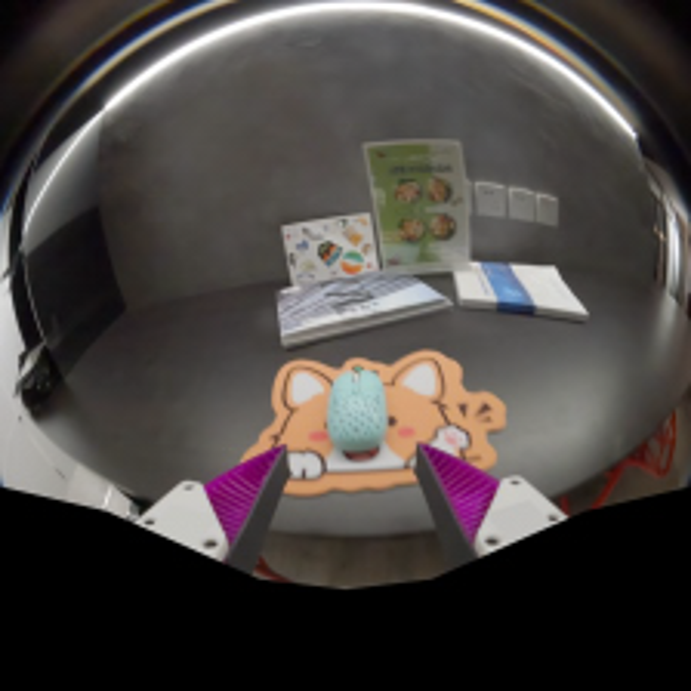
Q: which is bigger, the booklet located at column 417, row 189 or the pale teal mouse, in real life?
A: The booklet.
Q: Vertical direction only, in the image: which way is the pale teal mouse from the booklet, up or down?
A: Down.
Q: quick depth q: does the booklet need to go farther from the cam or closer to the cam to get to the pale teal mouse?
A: Closer.
